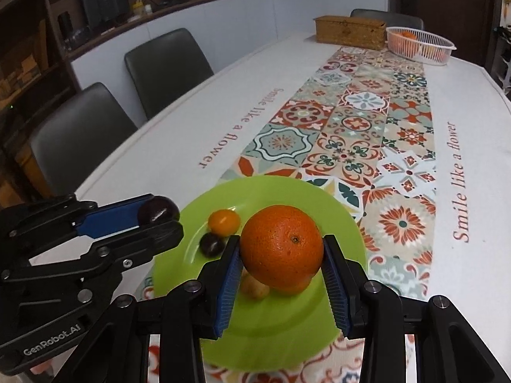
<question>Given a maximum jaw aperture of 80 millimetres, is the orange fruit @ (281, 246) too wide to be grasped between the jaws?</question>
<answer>Nope</answer>
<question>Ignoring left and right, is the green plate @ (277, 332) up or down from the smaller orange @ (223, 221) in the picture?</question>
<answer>Down</answer>
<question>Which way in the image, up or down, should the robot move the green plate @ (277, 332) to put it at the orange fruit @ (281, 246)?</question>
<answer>Up</answer>
